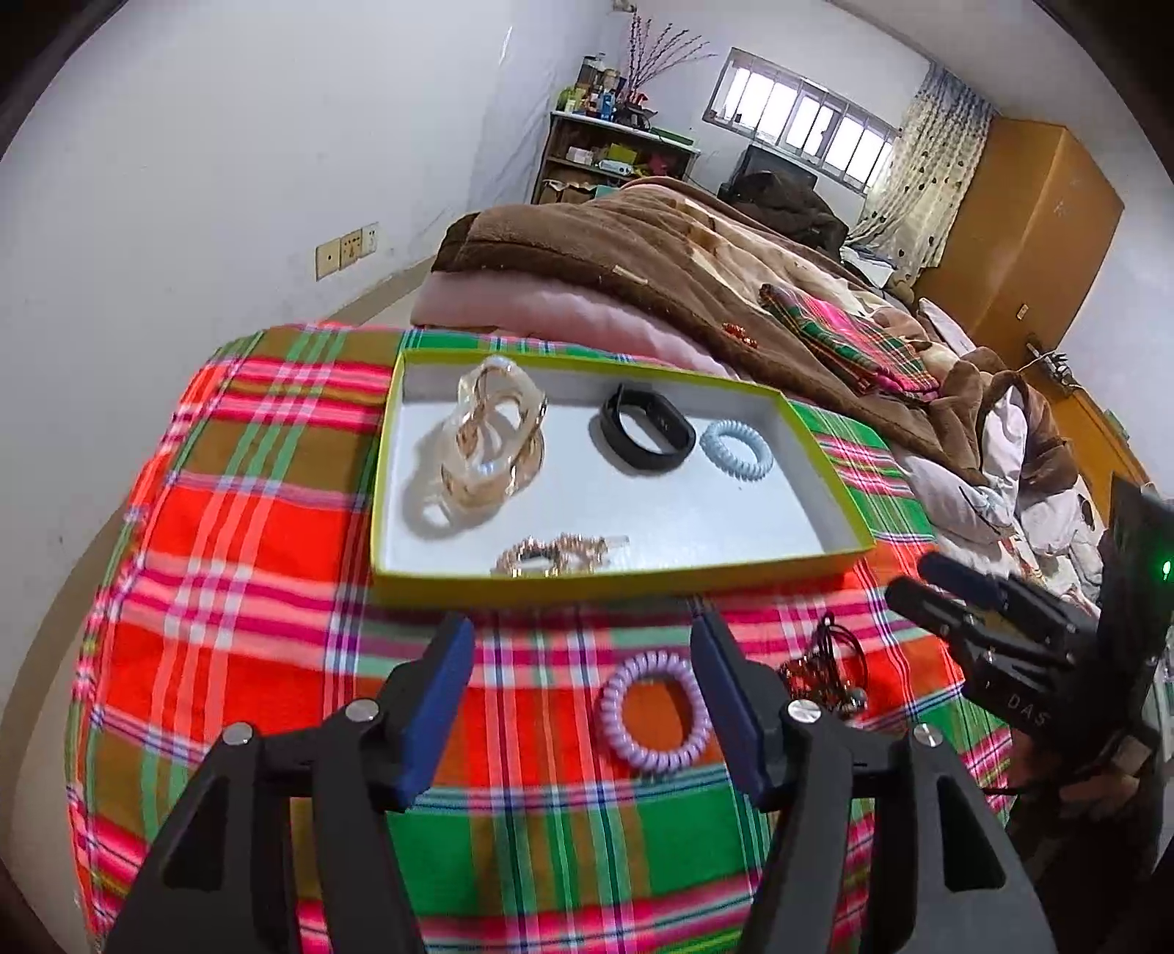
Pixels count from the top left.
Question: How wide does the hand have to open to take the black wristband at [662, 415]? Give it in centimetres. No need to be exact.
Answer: 6

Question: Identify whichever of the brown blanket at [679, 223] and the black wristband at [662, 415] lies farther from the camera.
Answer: brown blanket

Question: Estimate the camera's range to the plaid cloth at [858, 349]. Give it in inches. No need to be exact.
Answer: 24

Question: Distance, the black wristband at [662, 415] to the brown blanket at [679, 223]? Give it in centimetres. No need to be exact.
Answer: 64

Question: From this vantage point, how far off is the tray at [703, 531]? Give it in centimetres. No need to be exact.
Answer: 25

